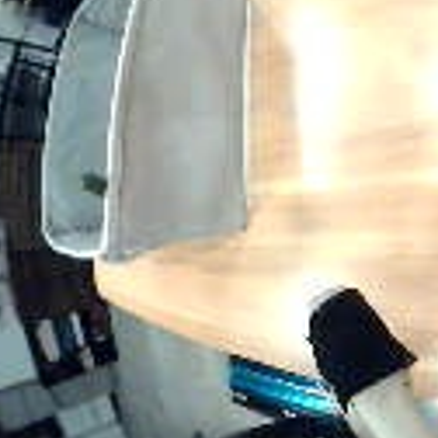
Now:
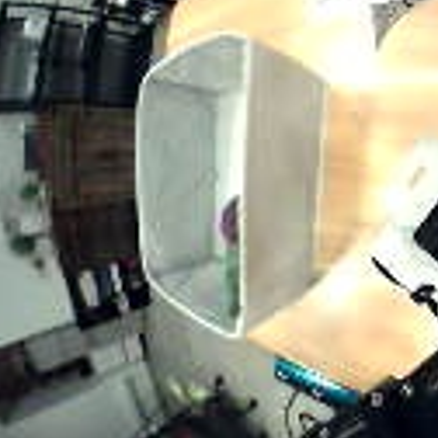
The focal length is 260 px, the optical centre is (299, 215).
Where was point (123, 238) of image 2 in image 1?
[82, 285]
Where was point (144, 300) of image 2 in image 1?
[109, 354]
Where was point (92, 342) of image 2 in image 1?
[58, 401]
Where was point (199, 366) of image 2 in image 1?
[175, 424]
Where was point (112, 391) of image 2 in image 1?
out of view
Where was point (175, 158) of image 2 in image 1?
[92, 99]
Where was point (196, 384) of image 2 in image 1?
out of view
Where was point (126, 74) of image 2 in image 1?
hidden
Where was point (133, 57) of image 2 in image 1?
hidden
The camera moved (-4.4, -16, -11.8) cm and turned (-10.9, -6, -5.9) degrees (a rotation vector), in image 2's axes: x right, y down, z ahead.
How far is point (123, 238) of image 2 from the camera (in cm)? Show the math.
In image 1: (82, 285)
Lens distortion: too large to triangulate
Depth by eye ≈ 212.8 cm
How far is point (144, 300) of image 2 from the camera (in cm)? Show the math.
In image 1: (109, 354)
Lens distortion: too large to triangulate
Depth by eye ≈ 248.3 cm
